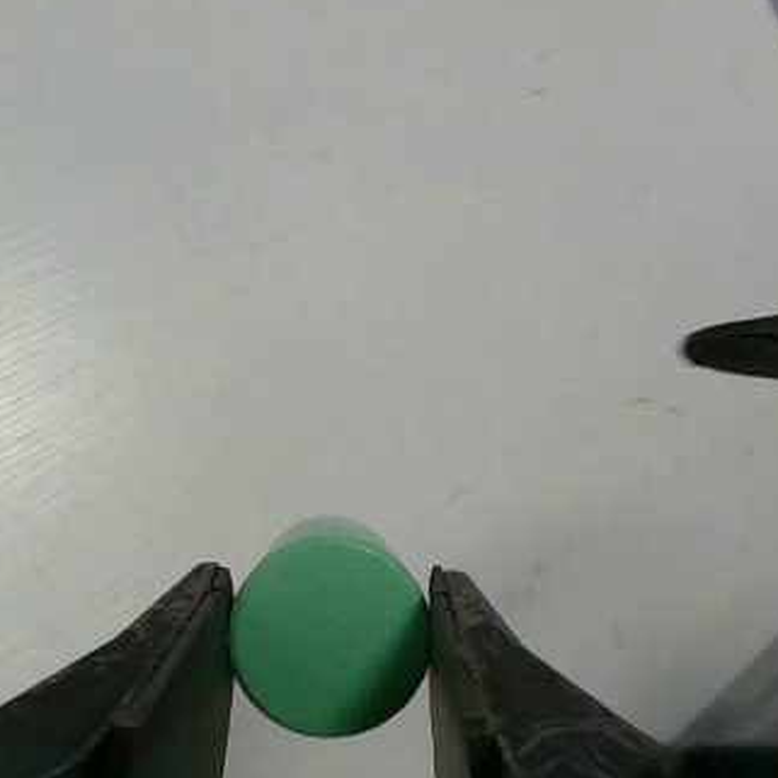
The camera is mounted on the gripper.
[request] how wide the mint-green cylinder is? Use mm. A rough figure will do. Leave out the unit.
[reply] 29
